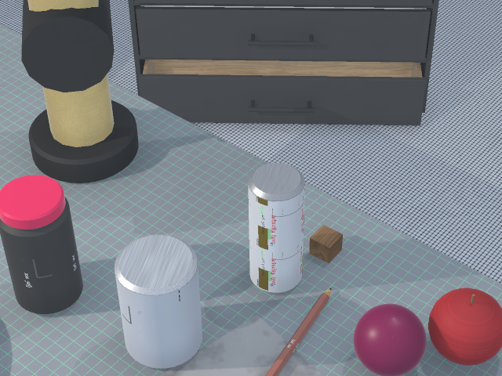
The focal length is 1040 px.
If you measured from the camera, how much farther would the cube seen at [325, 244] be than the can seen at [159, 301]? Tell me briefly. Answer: By about 153 millimeters.
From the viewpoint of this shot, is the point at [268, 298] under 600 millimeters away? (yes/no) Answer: No.
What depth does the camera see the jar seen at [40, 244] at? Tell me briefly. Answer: It's 956 millimeters away.
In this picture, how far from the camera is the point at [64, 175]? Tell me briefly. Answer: Roughly 1159 millimeters.
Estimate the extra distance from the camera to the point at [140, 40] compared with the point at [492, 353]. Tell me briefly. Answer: The point at [140, 40] is farther by 1303 millimeters.
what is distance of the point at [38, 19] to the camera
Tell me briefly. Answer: Approximately 1040 millimeters.
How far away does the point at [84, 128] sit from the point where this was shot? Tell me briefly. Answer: That's 1146 millimeters.
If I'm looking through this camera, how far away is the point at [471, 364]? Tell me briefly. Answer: 954 millimeters or so.
